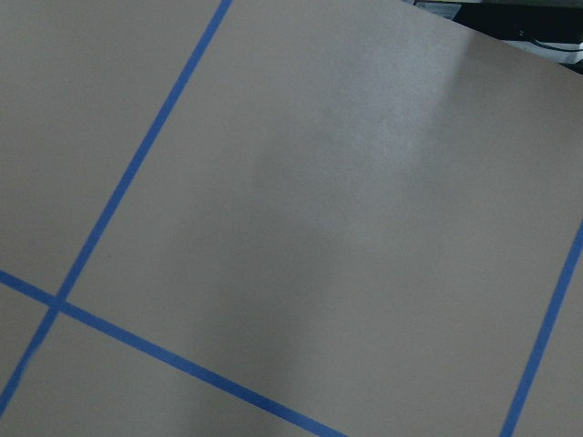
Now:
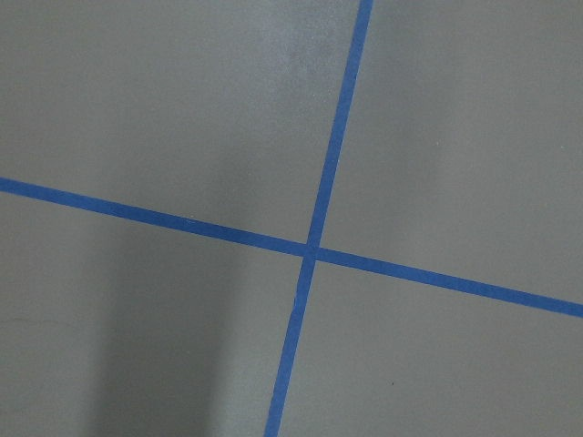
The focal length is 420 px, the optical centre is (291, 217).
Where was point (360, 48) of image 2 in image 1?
[550, 324]
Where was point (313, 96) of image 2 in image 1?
[503, 359]
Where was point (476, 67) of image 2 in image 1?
out of view
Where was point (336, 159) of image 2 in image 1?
[515, 422]
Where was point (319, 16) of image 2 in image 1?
[518, 289]
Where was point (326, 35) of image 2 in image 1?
[522, 307]
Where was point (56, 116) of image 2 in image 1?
[281, 335]
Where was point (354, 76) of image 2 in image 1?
[541, 349]
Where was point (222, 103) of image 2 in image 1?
[423, 351]
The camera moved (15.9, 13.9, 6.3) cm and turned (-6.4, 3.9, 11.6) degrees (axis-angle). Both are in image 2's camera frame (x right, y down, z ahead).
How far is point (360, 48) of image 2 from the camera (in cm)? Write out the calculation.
Same point in image 1: (550, 324)
Lens distortion: small
With the camera's turn undone = (550, 324) rotated by (6.4, -3.9, -11.6) degrees = (519, 224)
Disparity in y = 224 - 48 = 176 px
Pixels from centre = 224 - 217 = 7 px
Depth = (focal length · move down - pixels from centre · move ahead) / disparity = (420 · 13.9 - 7 · 6.3) / 176 = (5838 - 44.1) / 176 = 5793.9 / 176 = 32.9 cm
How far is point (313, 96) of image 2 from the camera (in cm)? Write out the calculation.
Same point in image 1: (503, 359)
Lens distortion: small
With the camera's turn undone = (503, 359) rotated by (6.4, -3.9, -11.6) degrees = (482, 265)
Disparity in x = 482 - 313 = 169 px
Pixels from centre = 482 - 291 = 191 px
Depth = (focal length · move right - pixels from centre · move ahead) / disparity = (420 · 15.9 - 191 · 6.3) / 169 = (6678 - 1203.3) / 169 = 5474.7 / 169 = 32.4 cm
